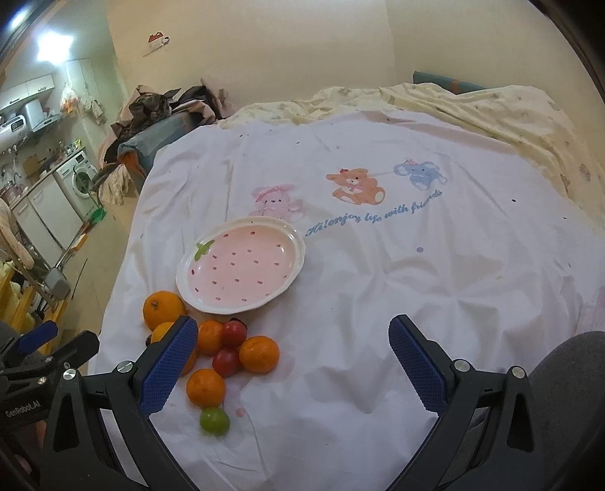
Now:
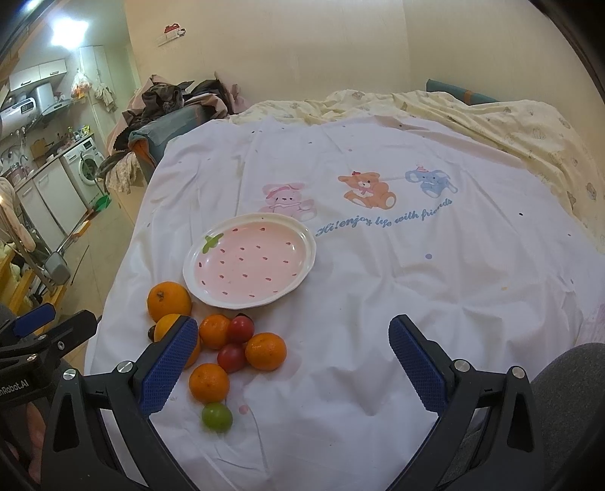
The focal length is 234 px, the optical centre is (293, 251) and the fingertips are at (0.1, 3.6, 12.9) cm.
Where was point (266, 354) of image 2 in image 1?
[259, 357]
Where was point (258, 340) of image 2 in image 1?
[251, 344]
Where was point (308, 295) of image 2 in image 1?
[300, 297]
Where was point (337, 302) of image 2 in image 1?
[328, 302]
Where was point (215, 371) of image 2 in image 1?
[211, 376]
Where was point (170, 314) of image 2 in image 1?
[165, 322]
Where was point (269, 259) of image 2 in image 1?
[260, 262]
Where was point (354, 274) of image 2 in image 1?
[344, 273]
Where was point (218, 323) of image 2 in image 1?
[212, 329]
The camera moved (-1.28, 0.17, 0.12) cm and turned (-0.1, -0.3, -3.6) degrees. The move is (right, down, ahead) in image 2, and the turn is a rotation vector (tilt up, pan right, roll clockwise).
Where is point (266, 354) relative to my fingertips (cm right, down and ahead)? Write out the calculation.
Same point in image 1: (259, 357)
Lens distortion: too large to triangulate
Estimated depth ≈ 21.8 cm
Right of the camera ≈ -2.7 cm
Down from the camera ≈ 10.4 cm
Offset = (right, down, depth) - fingertips = (-2.7, 10.4, 21.8) - (0.1, 3.6, 12.9) = (-2.8, 6.8, 8.9) cm
Would the fingertips close on that exact spot? no
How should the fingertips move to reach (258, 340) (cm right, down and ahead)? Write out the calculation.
Same point in image 1: (251, 344)
Lens distortion: too large to triangulate
Estimated depth ≈ 22.8 cm
Right of the camera ≈ -3.6 cm
Down from the camera ≈ 9.3 cm
Offset = (right, down, depth) - fingertips = (-3.6, 9.3, 22.8) - (0.1, 3.6, 12.9) = (-3.7, 5.7, 9.9) cm
Would the fingertips close on that exact spot? no
